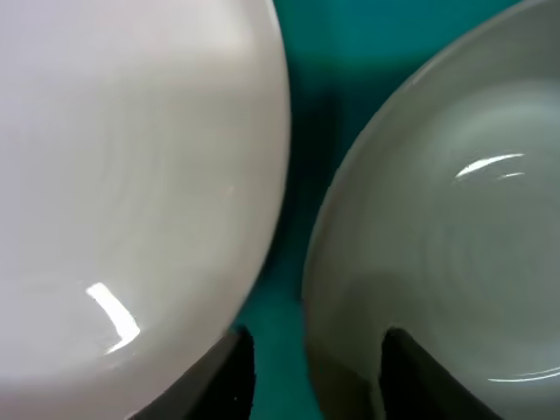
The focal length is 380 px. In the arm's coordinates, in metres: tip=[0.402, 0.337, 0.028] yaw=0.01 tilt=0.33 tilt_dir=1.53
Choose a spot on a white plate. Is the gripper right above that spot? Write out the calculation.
White plate: pixel (118, 97)
Going straight down, the gripper lands at: (314, 311)
Gap right in the image ~ -0.061 m
Gap up in the image ~ 0.067 m
Image right, in the arm's axes = (cos(yaw), sin(yaw)) = (cos(0.01), sin(0.01)) = (1.000, 0.010)
Image up, in the arm's axes = (-sin(yaw), cos(yaw)) = (-0.010, 1.000)
Move = gap right * image right + gap up * image up = -0.061 * (1.000, 0.010) + 0.067 * (-0.010, 1.000) = (-0.062, 0.066) m
Target = tip + move = (0.402, 0.337) + (-0.062, 0.066) = (0.340, 0.403) m
Distance to move = sqrt((-0.062)**2 + 0.066**2) = 0.091 m
Lined up (within 0.02 m)? 0.091 >= 0.02, so no
